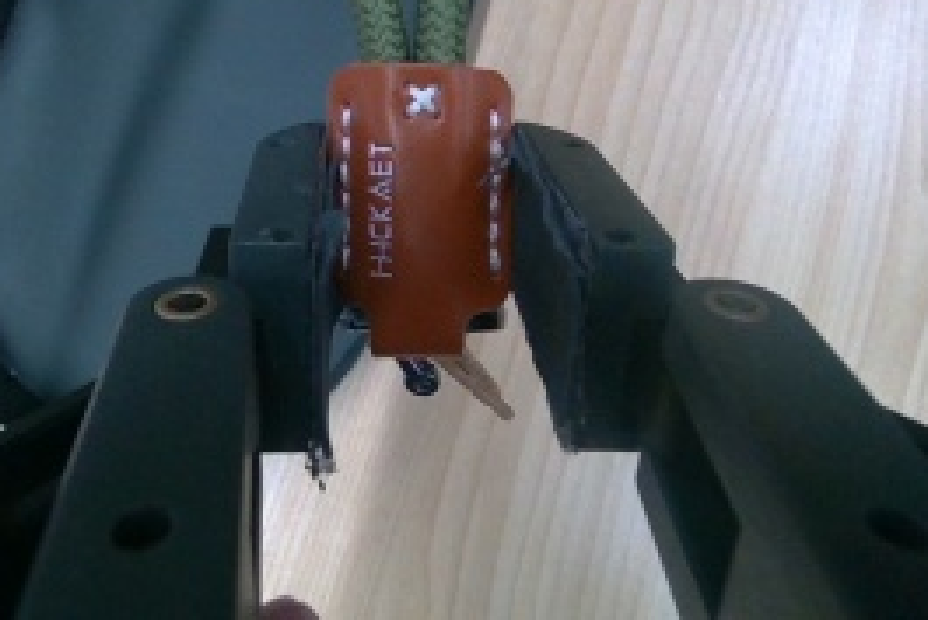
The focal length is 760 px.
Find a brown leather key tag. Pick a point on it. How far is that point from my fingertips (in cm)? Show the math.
Where the fingertips would meet: at (405, 167), depth ≈ 10.8 cm
Brown leather key tag: at (418, 117), depth ≈ 9.6 cm
Forward = object depth − fingertip depth = 9.6 − 10.8 = -1.2 cm
Right of the fingertips ≈ 0.1 cm
Down from the fingertips ≈ -0.6 cm
Distance = √(forward² + right² + down²) = √((-1.2)² + 0.1² + (-0.6)²) = 1.3 cm
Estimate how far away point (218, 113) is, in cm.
25.5
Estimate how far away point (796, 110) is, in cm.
25.6
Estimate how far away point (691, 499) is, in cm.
7.0
